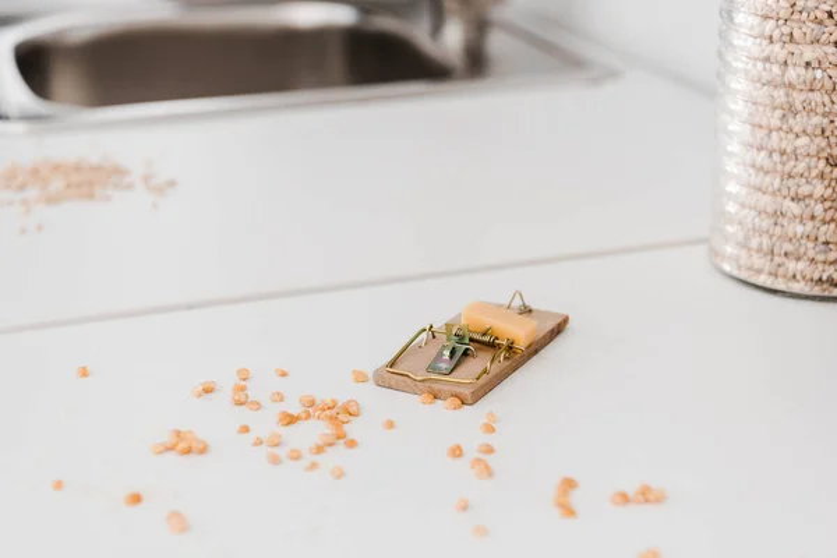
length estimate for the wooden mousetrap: 0.091 m
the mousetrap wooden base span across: 0.039 m
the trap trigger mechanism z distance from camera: 0.773 m
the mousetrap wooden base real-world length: 0.089 m
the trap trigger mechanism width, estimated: 0.015 m
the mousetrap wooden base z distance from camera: 0.770 m
